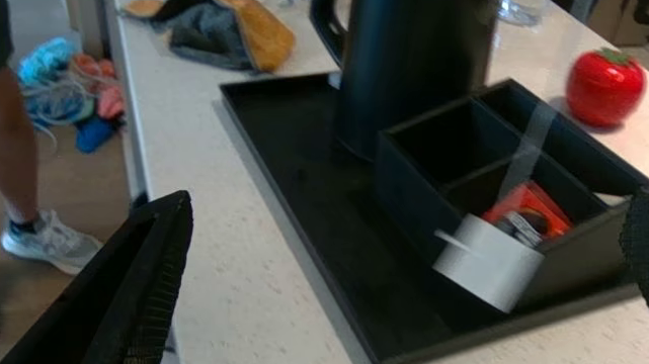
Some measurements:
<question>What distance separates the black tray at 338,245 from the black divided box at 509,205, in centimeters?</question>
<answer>12.7 cm</answer>
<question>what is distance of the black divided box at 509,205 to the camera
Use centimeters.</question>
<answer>45.5 cm</answer>
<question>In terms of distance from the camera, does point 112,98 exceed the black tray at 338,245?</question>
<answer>yes</answer>
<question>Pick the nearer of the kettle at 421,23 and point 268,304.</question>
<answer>point 268,304</answer>
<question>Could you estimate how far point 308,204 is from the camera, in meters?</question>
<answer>0.516 m</answer>
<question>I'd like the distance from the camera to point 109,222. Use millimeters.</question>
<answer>1757 mm</answer>
